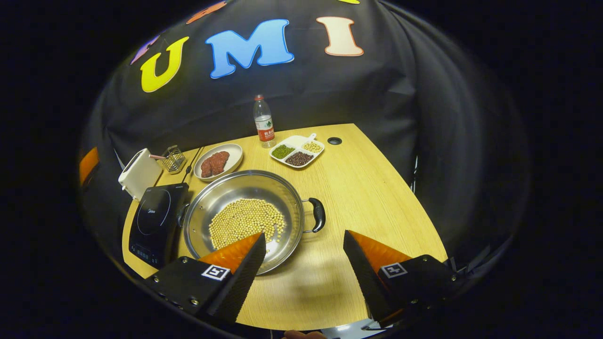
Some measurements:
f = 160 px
The distance between the lens and point (327, 246) is 266 millimeters.
Of point (226, 138) and point (235, 197), the one with the larger depth is point (226, 138).
The z-distance from the camera to point (360, 120) is 636 millimeters.
